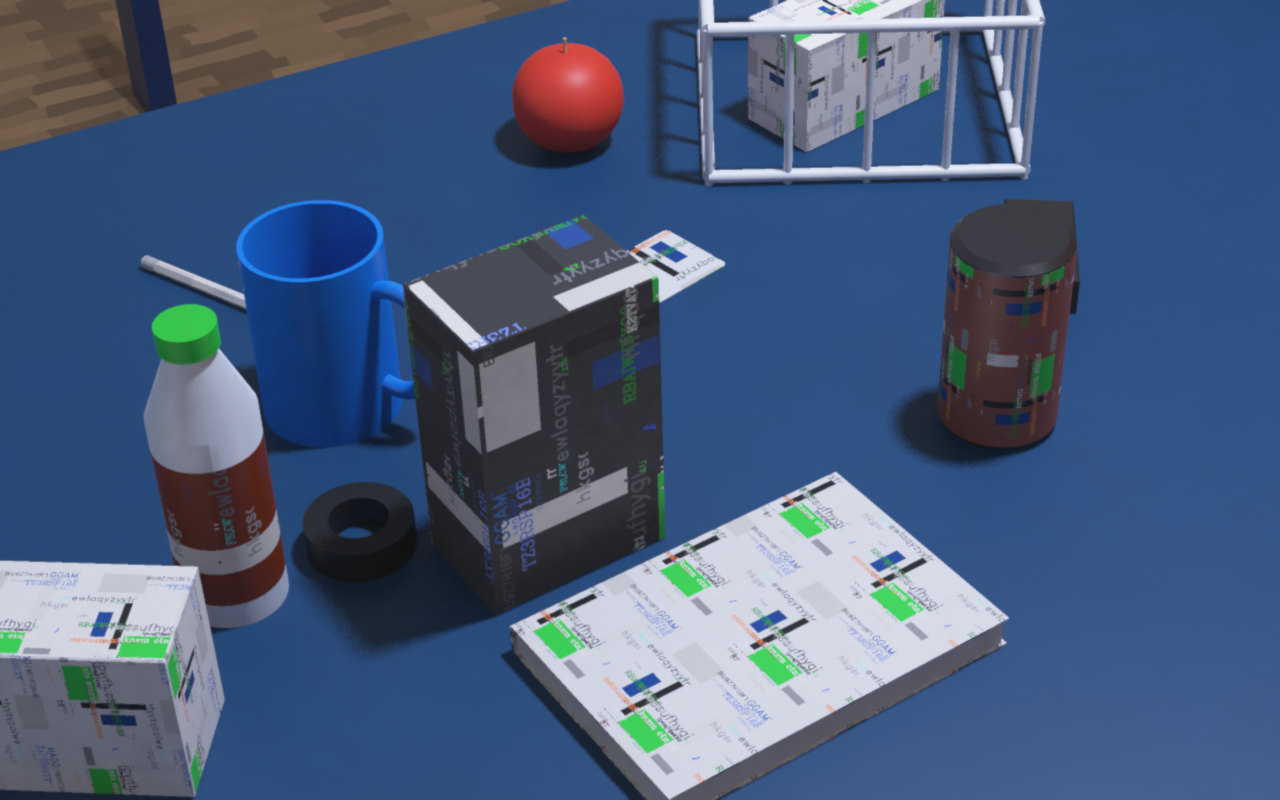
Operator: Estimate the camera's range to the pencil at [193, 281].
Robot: 1336mm
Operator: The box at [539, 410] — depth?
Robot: 1047mm
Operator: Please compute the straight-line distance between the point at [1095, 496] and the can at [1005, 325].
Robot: 107mm
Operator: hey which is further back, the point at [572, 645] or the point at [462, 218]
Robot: the point at [462, 218]
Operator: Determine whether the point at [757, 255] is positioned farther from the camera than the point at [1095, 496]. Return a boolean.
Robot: true
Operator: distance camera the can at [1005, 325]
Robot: 1143mm
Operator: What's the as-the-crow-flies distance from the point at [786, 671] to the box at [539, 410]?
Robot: 171mm
